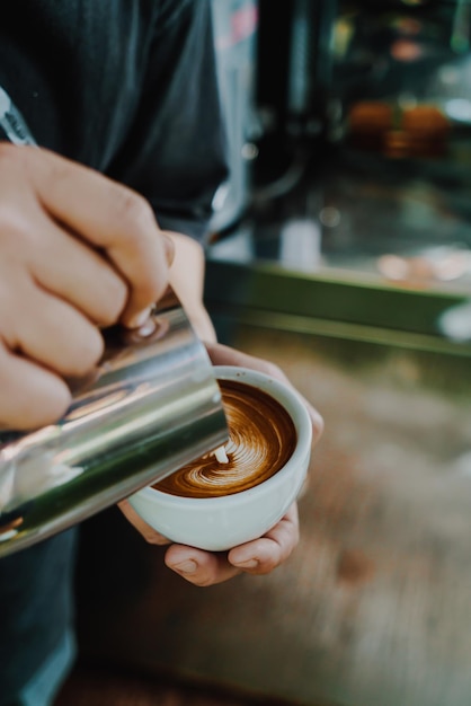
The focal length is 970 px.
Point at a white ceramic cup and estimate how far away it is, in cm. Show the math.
Location: (239, 505)
Edge pixels: (183, 541), (304, 406)
Size in the image = sqrt((304 - 183)^2 + (541 - 406)^2) = 181 px
Real size: about 9.0 cm
Depth = focal length * real size / size in the image = 970 * 9.0 / 181 = 48.2 cm
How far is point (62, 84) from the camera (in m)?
0.578
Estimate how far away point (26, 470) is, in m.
0.404
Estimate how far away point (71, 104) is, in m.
0.588
